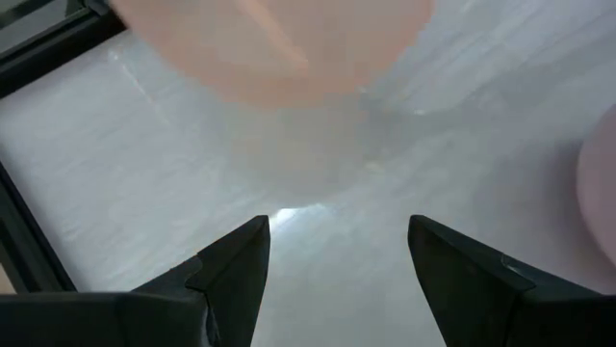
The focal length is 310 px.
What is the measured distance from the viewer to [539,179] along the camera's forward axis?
0.260 m

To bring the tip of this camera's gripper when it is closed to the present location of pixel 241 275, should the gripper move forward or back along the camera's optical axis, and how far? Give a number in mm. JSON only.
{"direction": "back", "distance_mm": 33}

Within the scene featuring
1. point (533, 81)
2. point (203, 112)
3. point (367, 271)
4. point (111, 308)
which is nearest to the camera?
point (111, 308)

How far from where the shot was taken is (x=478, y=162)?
0.860ft

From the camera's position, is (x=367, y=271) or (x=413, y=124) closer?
(x=367, y=271)

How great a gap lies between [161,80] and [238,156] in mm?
103

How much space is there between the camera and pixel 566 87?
11.56 inches

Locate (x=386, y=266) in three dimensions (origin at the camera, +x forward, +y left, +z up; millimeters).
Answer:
(227, -55, -65)

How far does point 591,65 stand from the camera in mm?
304

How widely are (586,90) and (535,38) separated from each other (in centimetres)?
7.0

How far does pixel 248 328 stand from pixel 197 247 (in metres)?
0.153

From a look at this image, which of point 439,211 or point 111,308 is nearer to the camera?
point 111,308

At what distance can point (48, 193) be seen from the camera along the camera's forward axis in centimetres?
23.0

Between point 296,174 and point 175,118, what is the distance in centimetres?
11.2

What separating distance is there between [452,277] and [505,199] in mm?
214

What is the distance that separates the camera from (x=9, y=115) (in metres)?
0.254

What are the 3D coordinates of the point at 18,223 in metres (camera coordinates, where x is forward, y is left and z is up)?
(0.224, 0.212, -0.034)

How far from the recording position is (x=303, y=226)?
0.233 metres

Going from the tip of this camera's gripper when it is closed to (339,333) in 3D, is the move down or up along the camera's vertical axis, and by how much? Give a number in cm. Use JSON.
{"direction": "down", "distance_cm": 8.6}

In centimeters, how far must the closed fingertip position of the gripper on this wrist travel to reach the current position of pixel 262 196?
13.7

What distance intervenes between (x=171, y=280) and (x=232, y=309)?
0.016m

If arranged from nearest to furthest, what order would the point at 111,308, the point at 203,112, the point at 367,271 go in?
the point at 111,308 → the point at 367,271 → the point at 203,112

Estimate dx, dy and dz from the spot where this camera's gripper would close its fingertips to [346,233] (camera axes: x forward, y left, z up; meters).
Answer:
(0.124, -0.017, -0.024)

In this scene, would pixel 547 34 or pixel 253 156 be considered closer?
pixel 253 156

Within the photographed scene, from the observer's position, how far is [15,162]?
239mm

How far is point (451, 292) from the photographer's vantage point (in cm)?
7.9

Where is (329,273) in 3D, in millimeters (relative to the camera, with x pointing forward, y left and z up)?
(222, -13, -69)
